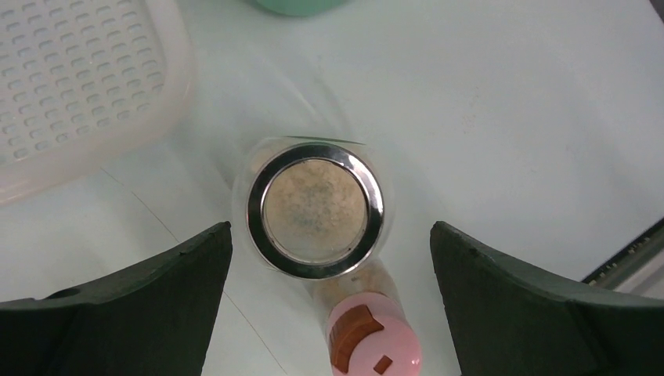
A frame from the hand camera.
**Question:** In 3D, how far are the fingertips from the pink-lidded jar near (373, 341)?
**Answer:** around 6.3 cm

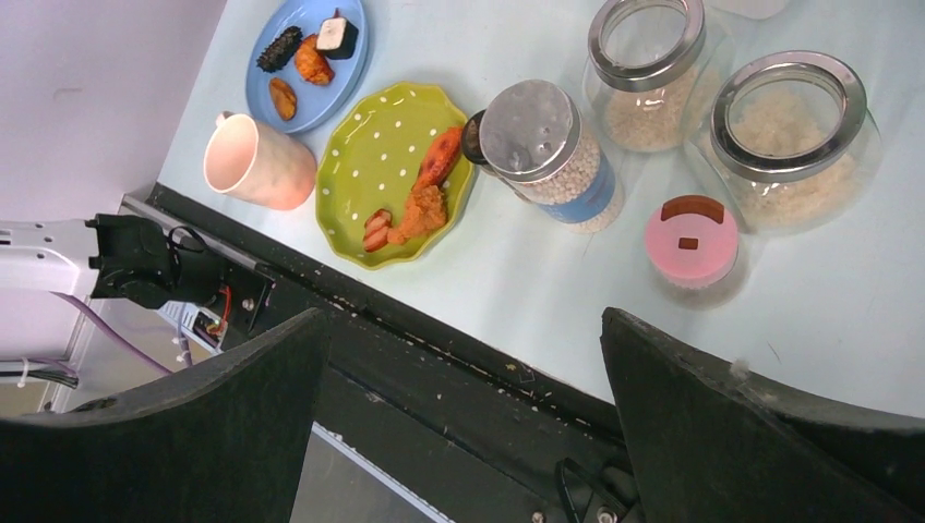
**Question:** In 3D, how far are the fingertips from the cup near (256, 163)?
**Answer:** around 40.8 cm

